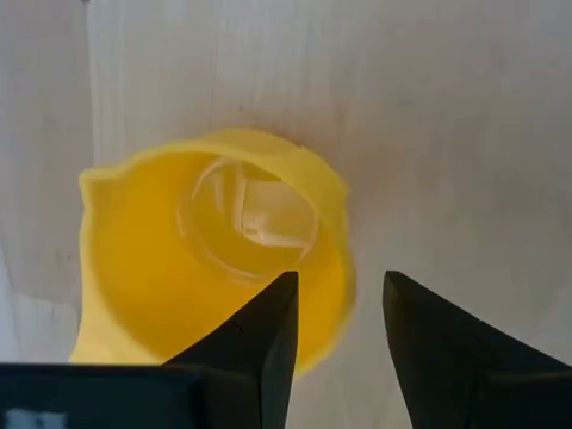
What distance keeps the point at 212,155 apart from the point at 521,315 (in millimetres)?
137

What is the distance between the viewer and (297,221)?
0.491ft

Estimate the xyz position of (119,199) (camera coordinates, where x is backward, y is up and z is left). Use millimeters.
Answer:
(-129, 5, 55)

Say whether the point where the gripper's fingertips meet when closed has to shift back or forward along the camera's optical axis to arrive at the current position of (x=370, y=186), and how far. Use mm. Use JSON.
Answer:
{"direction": "forward", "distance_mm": 35}

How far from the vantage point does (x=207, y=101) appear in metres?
0.143

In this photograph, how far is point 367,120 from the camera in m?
0.136

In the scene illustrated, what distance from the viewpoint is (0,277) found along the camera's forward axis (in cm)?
18.9

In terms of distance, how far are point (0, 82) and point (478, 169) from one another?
0.185 m

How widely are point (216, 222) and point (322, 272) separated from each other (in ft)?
0.153

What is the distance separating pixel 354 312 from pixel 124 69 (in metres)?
0.132

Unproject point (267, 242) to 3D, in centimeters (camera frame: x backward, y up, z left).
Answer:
(-15.5, -1.1, 0.7)

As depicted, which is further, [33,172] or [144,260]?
[33,172]

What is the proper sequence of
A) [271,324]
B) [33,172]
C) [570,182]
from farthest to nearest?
[33,172] > [570,182] > [271,324]

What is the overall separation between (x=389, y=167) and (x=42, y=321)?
0.181 metres

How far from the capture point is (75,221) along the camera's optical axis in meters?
0.171

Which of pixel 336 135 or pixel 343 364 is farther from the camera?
pixel 343 364

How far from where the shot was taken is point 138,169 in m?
0.126

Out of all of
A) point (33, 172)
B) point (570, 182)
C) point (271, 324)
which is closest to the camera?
point (271, 324)

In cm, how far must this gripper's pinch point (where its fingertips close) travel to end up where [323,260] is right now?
3.7

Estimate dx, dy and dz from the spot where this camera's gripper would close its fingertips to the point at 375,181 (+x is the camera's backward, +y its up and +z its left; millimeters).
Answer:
(-34, 32, -19)

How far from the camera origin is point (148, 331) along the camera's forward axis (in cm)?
13.2

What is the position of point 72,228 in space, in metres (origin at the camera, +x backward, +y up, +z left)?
(-0.173, -0.006, 0.094)

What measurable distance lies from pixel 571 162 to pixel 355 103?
78 millimetres

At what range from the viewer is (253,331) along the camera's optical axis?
6.9 cm

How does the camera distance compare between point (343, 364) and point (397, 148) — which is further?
point (343, 364)

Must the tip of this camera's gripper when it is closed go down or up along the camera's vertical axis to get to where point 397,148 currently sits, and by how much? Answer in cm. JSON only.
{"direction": "up", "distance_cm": 4.4}

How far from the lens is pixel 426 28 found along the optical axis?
0.123 m
